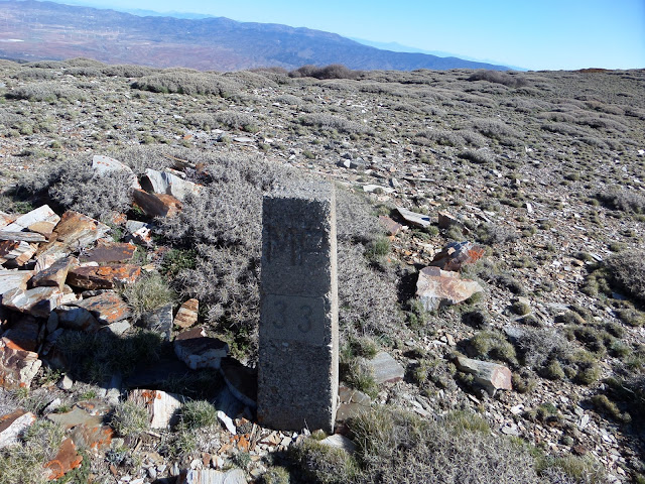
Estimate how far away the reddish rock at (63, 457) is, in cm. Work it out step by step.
Edge pixels: (47, 477), (82, 456)
Actual size ≈ 31.0 cm
Size in the image = √((82 - 47)² + (477 - 456)²) = 41 px
Focal length ≈ 380 px
Distance from the camera = focal length × actual size / size in the image = 380 × 31.0 / 41 = 287.3 cm
